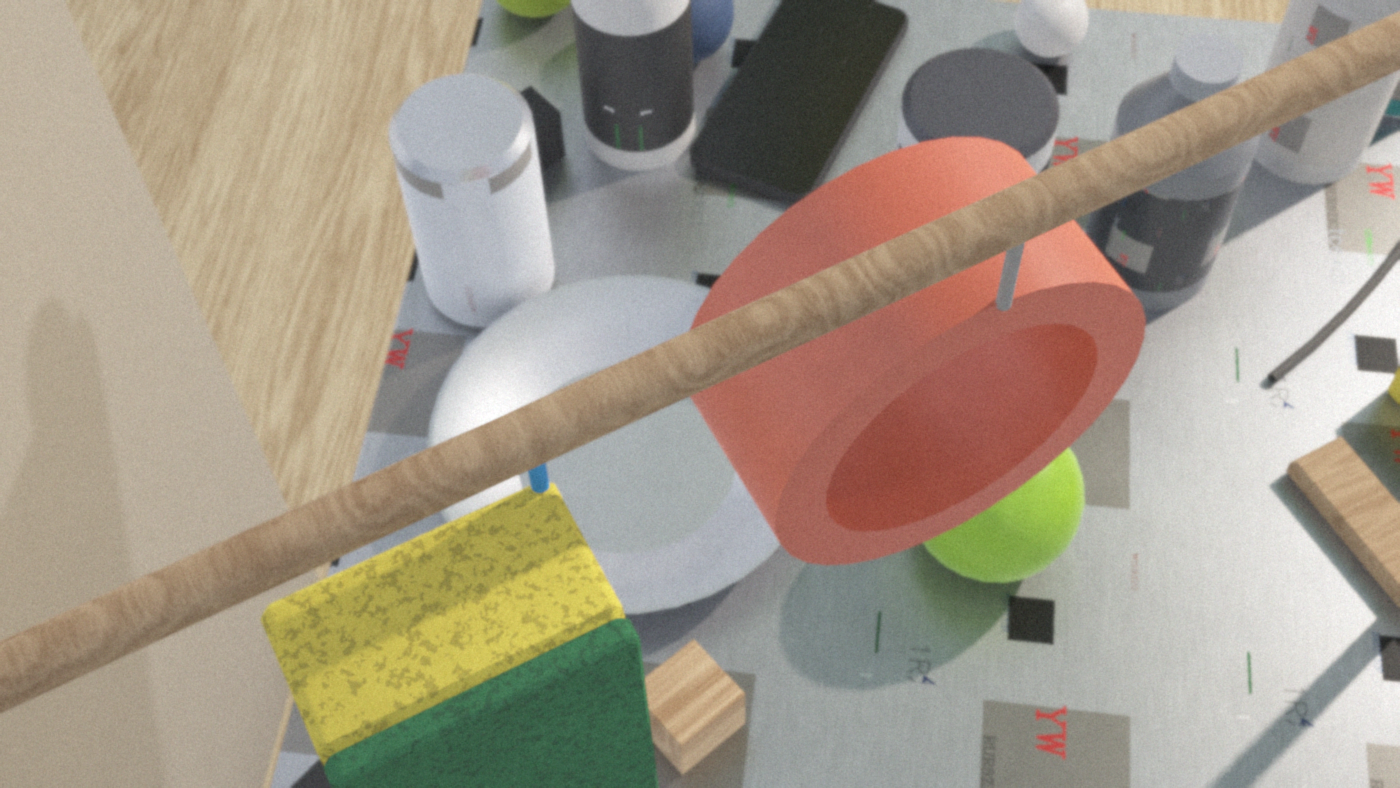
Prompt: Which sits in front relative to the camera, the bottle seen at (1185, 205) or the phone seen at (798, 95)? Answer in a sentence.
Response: That's the bottle.

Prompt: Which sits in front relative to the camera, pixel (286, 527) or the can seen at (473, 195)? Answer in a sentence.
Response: That's pixel (286, 527).

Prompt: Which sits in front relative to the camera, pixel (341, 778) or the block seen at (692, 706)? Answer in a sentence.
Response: That's pixel (341, 778).

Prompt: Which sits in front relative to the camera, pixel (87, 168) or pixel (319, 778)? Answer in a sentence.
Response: That's pixel (319, 778).

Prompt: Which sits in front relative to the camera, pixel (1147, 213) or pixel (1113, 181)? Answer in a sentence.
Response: That's pixel (1113, 181).

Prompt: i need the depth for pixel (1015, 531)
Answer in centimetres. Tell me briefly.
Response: Roughly 76.6 cm.

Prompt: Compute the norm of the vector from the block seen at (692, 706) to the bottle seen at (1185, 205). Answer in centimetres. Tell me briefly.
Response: Estimated: 32.7 cm.

